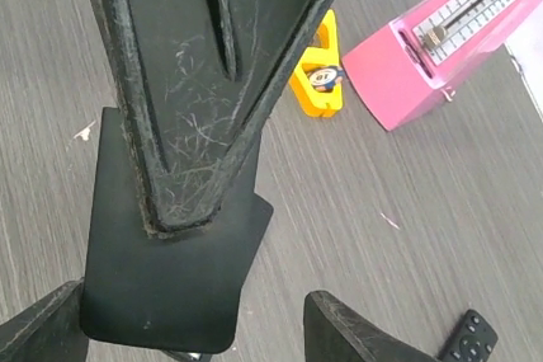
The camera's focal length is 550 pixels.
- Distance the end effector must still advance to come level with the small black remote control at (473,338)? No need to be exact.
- 16 centimetres.
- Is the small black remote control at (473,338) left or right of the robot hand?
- Right.
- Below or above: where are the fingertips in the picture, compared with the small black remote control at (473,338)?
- Above.
